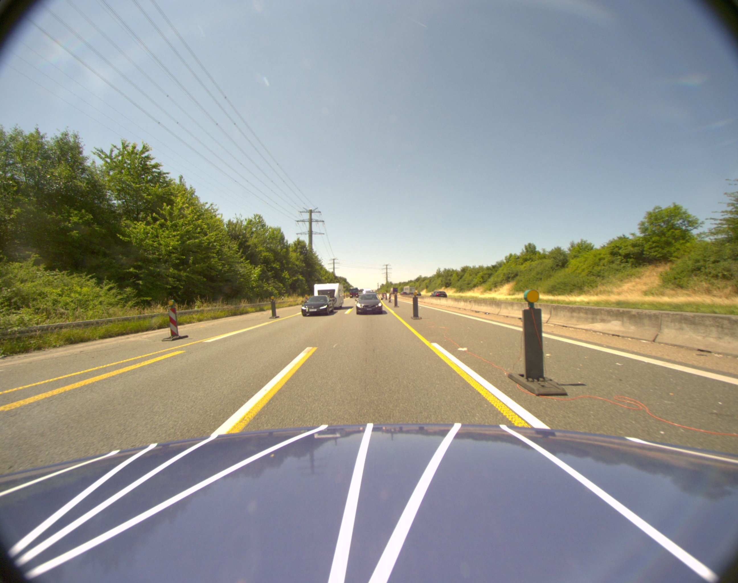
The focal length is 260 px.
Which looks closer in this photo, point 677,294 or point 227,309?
point 227,309

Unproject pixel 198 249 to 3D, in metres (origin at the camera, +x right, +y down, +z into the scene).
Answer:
(-15.25, -3.96, 23.01)

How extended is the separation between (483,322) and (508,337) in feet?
12.1

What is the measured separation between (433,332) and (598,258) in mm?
38968

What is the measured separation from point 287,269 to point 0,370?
45.6m

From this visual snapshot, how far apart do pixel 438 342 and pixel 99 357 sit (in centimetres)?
1019

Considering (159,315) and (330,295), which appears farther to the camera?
(330,295)

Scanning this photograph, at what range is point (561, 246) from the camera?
45289mm

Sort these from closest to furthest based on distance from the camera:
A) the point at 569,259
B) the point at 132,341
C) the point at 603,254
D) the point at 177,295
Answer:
the point at 132,341
the point at 177,295
the point at 603,254
the point at 569,259

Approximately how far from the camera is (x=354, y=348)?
303 inches

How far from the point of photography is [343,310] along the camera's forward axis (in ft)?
78.5

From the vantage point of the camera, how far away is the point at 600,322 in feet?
27.6

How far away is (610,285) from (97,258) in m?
49.1

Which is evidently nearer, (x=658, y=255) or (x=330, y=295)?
(x=330, y=295)

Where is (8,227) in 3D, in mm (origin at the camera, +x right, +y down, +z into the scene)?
(-18594, -3447, 13296)

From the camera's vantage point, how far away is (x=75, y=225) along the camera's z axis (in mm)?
15641

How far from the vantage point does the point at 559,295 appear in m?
36.4

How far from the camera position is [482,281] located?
7137cm

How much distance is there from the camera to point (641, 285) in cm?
2857

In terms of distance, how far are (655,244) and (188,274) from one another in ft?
157

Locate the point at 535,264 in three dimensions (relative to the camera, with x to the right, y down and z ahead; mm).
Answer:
(33249, -6058, 52189)

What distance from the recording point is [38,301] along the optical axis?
415 inches

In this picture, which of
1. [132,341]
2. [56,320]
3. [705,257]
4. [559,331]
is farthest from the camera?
[705,257]
